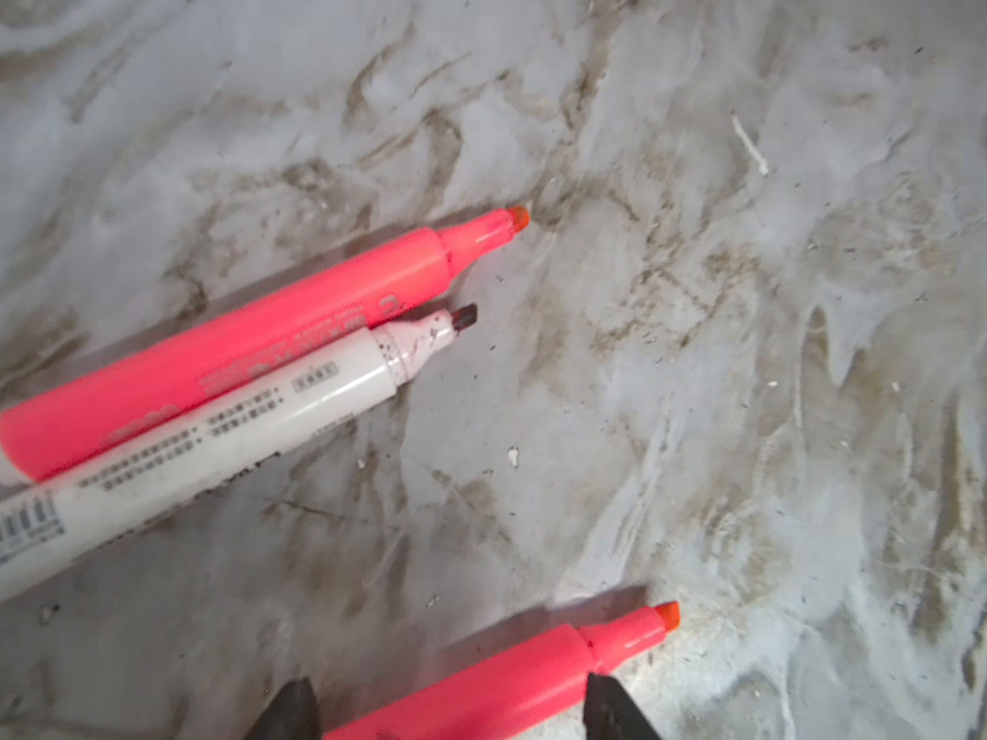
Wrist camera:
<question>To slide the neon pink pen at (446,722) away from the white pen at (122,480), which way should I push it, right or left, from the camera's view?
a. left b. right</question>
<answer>b.</answer>
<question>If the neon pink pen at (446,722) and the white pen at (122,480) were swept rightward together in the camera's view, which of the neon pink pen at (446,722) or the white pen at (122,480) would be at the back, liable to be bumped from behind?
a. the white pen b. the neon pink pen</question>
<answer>a.</answer>
